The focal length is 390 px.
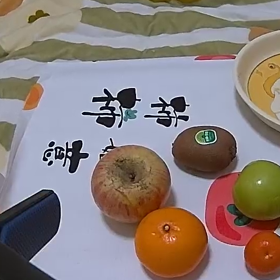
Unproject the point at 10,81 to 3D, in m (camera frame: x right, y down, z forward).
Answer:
(-0.310, -0.132, 0.894)

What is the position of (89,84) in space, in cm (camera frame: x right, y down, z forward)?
(-7.0, -7.6, 53.5)

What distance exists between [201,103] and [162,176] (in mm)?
158

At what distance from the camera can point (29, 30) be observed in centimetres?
100.3

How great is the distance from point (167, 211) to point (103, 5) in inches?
31.46

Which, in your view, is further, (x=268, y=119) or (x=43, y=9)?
(x=43, y=9)

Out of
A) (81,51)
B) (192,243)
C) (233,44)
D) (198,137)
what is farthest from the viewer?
(81,51)

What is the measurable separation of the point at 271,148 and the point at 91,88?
0.251 meters

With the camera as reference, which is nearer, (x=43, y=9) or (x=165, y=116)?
(x=165, y=116)

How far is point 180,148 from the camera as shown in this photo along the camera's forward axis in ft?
1.312

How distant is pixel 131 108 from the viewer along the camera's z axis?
1.608 feet

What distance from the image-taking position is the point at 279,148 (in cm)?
41.4

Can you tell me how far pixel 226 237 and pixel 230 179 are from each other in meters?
0.068

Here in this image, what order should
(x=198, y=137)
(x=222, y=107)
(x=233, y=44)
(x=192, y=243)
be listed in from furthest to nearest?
(x=233, y=44) > (x=222, y=107) > (x=198, y=137) > (x=192, y=243)

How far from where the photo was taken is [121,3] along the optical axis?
101.7 cm

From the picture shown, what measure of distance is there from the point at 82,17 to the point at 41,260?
749mm

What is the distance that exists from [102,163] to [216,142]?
0.115 m

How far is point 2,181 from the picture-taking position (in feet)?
1.341

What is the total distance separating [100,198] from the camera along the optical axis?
1.133 ft

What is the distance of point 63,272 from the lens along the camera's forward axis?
0.353 m

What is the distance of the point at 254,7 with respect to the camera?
0.910 m

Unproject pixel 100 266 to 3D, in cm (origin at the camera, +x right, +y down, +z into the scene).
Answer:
(-3.8, 11.8, 35.2)
